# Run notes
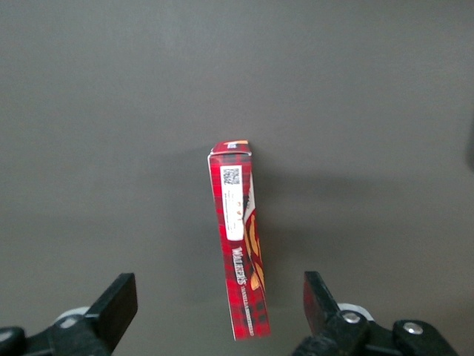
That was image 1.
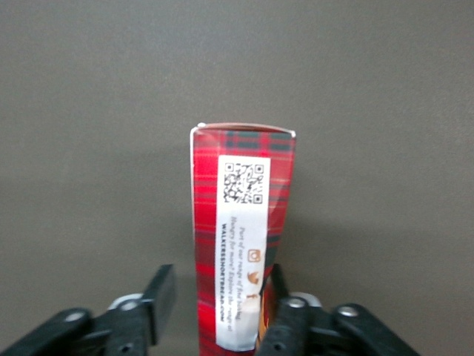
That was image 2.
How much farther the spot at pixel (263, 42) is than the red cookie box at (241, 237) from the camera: nine centimetres.
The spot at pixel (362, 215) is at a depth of twenty-one centimetres.
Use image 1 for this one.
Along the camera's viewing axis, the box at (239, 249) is twenty-nine centimetres out.
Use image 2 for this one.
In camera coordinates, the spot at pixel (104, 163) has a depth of twenty-one centimetres.
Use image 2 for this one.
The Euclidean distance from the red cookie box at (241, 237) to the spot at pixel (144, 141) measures thirteen centimetres.
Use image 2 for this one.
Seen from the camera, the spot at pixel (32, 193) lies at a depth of twenty-one centimetres.
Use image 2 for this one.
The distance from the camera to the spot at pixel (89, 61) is twenty centimetres.
